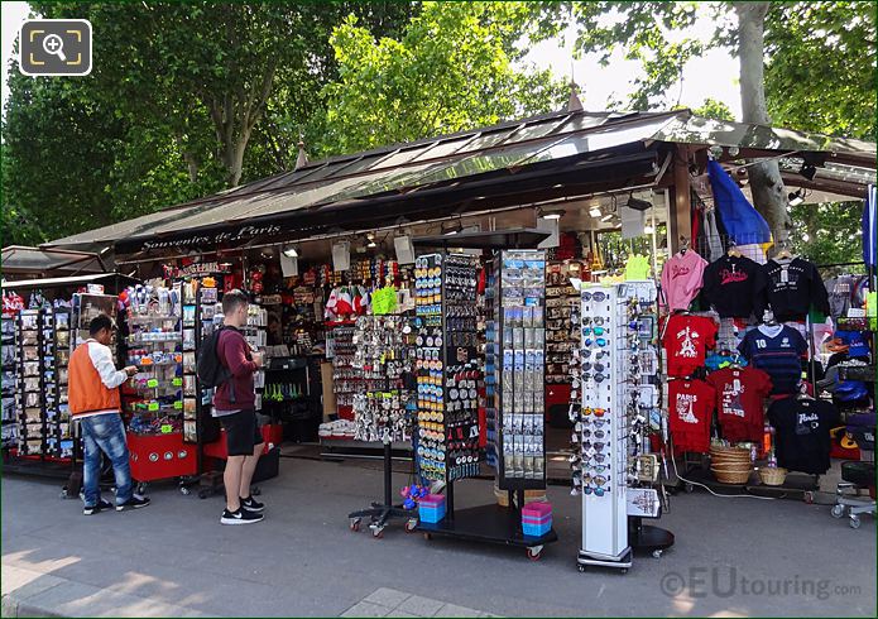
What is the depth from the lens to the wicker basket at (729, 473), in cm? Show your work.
Opposite edges: (711, 470), (751, 472)
Real size across the line of sight ≈ 36.9 cm
Size in the image = √((751 − 711)² + (472 − 470)²) = 40 px
Focal length ≈ 620 px
Depth = focal length × real size / size in the image = 620 × 36.9 / 40 = 572.0 cm
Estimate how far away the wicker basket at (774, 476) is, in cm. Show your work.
Opposite edges: (758, 475), (786, 475)
Real size across the line of sight ≈ 24.7 cm
Size in the image = 786 − 758 = 28 px
Depth = focal length × real size / size in the image = 620 × 24.7 / 28 = 546.9 cm
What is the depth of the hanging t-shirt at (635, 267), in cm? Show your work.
Opposite edges: (637, 254), (637, 281)
Real size across the line of sight ≈ 20.5 cm
Size in the image = 281 − 254 = 27 px
Depth = focal length × real size / size in the image = 620 × 20.5 / 27 = 470.7 cm
